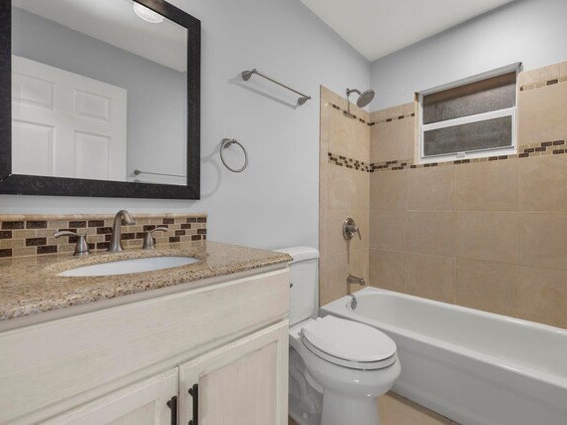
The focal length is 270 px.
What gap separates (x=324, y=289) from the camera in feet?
6.62

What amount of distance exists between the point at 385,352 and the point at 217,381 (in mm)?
784

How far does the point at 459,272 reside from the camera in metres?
2.01

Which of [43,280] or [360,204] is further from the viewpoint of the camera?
[360,204]

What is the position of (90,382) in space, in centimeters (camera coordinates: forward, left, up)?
(53, 37, -33)

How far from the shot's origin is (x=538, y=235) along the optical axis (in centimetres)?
170

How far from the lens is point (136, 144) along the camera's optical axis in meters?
1.12

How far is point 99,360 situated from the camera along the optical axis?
537mm

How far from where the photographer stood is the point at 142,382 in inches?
23.8

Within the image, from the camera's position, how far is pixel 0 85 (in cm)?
84

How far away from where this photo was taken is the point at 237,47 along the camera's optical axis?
146cm

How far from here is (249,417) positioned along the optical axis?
83 cm

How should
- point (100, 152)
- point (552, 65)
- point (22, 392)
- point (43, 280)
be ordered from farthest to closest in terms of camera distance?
point (552, 65)
point (100, 152)
point (43, 280)
point (22, 392)

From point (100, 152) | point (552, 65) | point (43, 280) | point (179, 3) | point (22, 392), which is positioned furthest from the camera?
point (552, 65)

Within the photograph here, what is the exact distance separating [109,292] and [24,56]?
0.88 metres

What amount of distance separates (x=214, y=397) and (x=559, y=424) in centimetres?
148

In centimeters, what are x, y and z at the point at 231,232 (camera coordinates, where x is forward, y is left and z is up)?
(145, 28, -11)

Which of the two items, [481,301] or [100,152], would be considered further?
[481,301]

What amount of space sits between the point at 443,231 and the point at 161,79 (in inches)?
82.3

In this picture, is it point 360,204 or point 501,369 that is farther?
point 360,204

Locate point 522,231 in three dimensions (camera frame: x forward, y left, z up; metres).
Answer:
(1.76, -1.55, -0.12)

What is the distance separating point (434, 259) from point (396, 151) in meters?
0.93

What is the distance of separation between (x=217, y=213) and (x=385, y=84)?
1.96 metres
